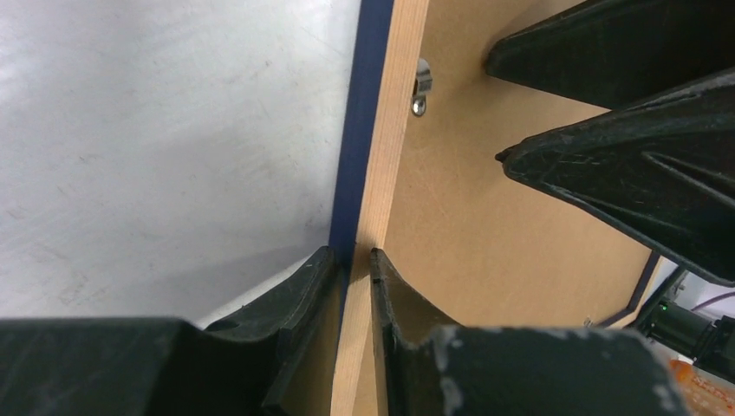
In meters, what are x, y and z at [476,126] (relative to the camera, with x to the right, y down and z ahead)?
(0.052, -0.040, 0.175)

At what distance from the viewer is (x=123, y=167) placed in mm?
106

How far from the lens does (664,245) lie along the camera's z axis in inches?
4.63

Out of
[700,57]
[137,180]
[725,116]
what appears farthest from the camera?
[700,57]

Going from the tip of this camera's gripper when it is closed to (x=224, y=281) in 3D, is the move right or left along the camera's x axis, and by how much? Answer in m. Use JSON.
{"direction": "left", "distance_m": 0.047}

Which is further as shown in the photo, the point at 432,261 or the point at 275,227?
the point at 432,261

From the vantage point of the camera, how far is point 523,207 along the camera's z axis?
224mm

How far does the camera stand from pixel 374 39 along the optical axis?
0.127 meters

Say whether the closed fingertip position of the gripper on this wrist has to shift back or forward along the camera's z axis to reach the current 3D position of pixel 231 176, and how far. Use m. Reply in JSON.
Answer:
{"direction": "back", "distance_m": 0.025}

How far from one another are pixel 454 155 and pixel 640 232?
0.080 meters

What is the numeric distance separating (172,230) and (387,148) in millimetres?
78

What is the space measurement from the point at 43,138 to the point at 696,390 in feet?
3.573

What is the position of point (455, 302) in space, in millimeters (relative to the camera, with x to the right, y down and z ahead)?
(53, 52, 219)

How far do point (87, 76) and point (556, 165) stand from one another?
0.421 feet

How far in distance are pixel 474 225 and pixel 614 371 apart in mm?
176

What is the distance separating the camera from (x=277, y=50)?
0.118 metres

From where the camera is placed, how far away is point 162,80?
0.340ft

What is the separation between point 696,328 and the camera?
1.654 feet

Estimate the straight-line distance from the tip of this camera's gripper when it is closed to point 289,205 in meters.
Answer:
0.031

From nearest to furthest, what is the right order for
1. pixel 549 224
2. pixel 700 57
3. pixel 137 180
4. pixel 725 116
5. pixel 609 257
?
pixel 725 116 < pixel 137 180 < pixel 700 57 < pixel 549 224 < pixel 609 257

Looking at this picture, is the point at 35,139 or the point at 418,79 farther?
the point at 418,79

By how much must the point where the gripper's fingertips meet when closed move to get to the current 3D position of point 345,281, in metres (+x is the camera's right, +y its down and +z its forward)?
(-0.003, 0.011, 0.001)

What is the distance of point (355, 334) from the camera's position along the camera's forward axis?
0.533 ft

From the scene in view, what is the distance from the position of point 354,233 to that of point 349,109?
4.6 cm

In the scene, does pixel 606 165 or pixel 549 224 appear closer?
pixel 606 165

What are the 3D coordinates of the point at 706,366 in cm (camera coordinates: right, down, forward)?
(44.6, 20.0, 48.5)

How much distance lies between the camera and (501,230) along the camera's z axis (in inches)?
8.64
